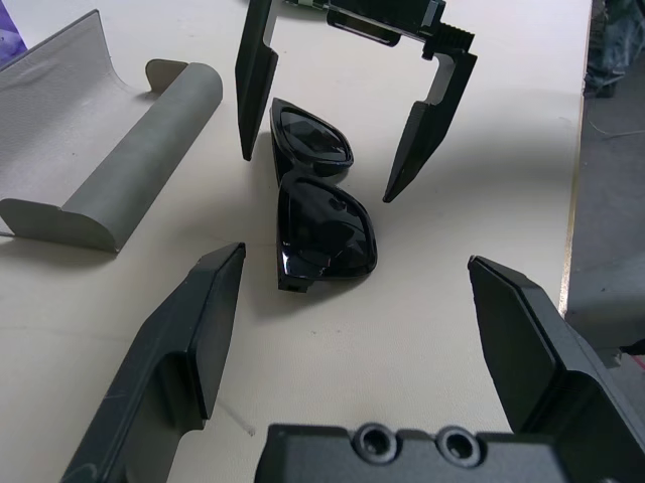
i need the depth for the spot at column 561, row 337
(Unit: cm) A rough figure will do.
Approximately 8 centimeters

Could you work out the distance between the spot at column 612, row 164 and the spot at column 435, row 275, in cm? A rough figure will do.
Approximately 163 centimeters

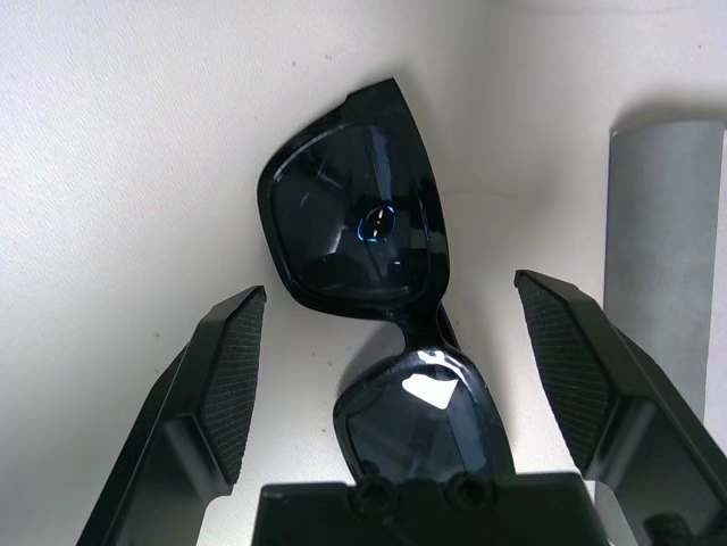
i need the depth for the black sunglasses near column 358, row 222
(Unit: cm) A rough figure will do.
Approximately 14 centimeters

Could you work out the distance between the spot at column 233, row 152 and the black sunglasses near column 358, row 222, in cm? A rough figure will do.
Approximately 5 centimeters

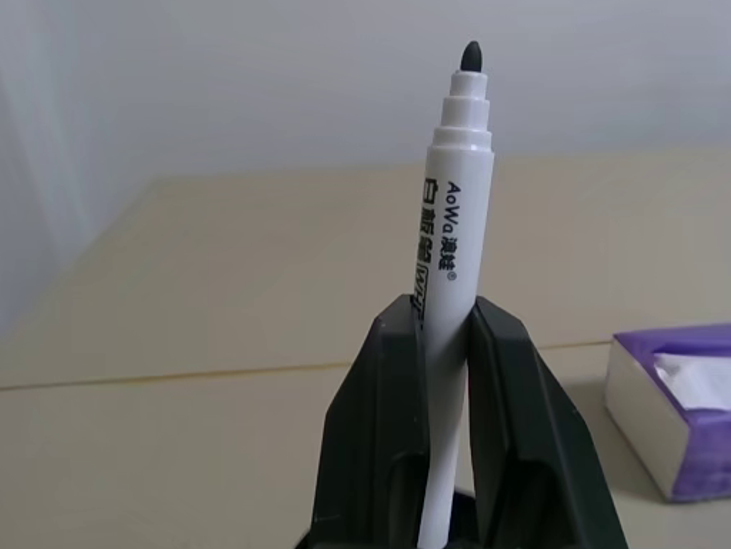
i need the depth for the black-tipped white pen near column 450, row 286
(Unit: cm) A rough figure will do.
Approximately 12 centimeters

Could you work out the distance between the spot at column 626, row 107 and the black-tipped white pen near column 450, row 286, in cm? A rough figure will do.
Approximately 106 centimeters

